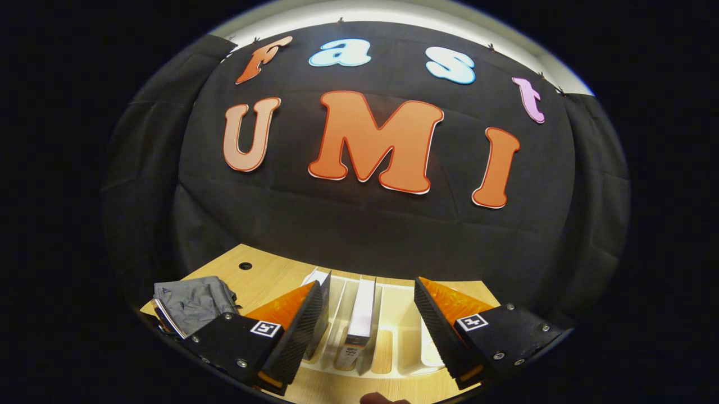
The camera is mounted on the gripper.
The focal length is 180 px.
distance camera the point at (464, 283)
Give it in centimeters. Around 56.2 centimeters.
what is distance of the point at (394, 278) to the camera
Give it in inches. Around 24.3 inches.
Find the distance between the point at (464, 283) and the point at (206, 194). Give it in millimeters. Around 1206 millimeters.
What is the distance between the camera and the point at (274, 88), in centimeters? Around 45.8 centimeters.
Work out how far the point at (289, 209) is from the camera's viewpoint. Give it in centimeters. Around 58.8 centimeters.
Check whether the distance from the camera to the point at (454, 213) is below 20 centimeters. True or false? False.
